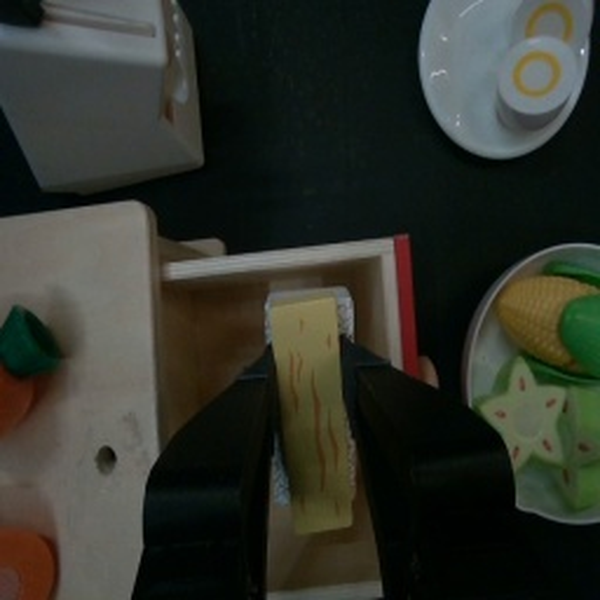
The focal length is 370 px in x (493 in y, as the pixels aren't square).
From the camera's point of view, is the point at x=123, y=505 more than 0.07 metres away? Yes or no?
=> Yes
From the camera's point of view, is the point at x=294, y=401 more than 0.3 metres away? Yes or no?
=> No
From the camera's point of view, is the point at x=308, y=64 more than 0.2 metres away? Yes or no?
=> Yes
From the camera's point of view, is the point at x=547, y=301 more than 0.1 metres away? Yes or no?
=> Yes
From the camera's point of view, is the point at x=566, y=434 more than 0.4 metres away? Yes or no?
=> No
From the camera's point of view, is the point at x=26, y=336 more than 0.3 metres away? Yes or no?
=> No
